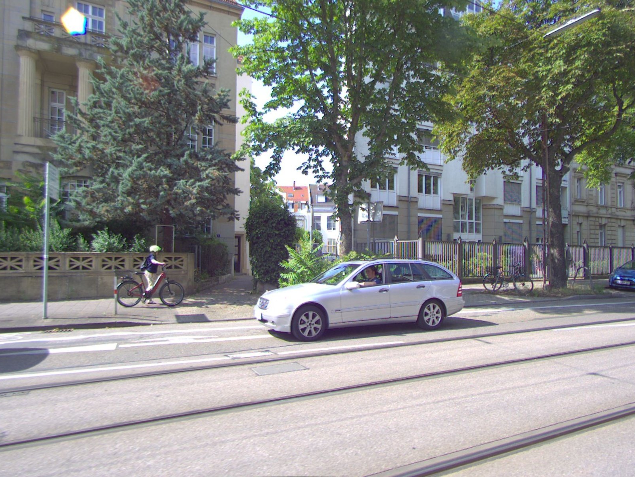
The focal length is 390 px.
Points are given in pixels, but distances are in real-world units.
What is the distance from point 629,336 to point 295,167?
34.2 ft

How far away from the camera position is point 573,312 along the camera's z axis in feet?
33.7

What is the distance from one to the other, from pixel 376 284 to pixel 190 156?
31.3ft

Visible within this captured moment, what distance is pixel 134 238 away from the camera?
15.8 metres

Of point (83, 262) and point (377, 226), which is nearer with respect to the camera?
point (83, 262)

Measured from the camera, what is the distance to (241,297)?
1274 centimetres

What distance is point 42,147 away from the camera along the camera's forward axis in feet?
48.7

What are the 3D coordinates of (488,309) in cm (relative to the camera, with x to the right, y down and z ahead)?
(467, 188, 1094)

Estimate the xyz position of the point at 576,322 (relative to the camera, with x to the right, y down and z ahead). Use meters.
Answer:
(5.45, 1.70, 8.48)

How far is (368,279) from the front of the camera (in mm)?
7699

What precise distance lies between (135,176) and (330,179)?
5.97 m

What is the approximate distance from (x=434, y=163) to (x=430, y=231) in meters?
4.45

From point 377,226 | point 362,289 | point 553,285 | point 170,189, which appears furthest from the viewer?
point 377,226

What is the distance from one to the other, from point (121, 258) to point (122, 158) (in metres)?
3.26

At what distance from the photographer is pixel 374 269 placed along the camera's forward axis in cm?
808

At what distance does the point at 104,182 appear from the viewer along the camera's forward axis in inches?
478

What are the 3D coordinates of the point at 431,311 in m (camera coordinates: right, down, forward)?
(2.34, 1.44, 8.13)

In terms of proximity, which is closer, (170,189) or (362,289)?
(362,289)

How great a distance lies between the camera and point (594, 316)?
30.8 feet

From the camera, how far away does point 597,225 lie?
1432 inches

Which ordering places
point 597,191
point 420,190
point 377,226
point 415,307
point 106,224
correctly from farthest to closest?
point 597,191 > point 420,190 > point 377,226 > point 106,224 > point 415,307

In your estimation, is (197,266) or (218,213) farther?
(197,266)

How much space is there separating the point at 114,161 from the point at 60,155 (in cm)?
165
